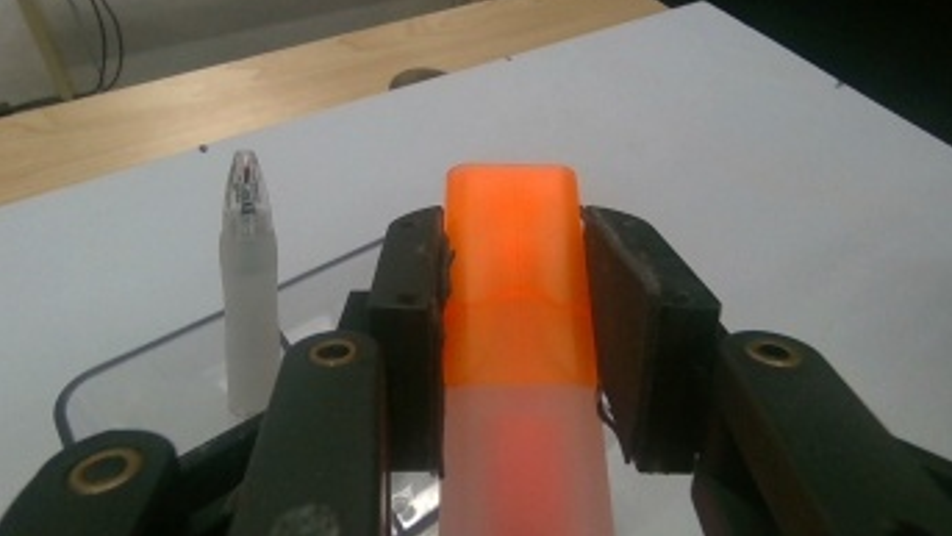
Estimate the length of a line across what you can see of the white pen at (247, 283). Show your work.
Actual span ≈ 1.0 cm
Opposite edges: (223, 285), (276, 282)
Span in pixels = √((276 − 223)² + (285 − 282)²) = 53 px
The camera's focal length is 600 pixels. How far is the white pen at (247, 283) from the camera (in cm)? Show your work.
Distance = focal length × actual span ÷ span in pixels = 600 × 1.0 ÷ 53 = 11.3 cm
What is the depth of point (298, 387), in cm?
6.6
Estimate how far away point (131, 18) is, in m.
1.673
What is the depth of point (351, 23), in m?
1.750
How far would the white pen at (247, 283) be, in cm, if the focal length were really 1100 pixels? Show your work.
Distance = focal length × actual span ÷ span in pixels = 1100 × 1.0 ÷ 53 = 20.8 cm
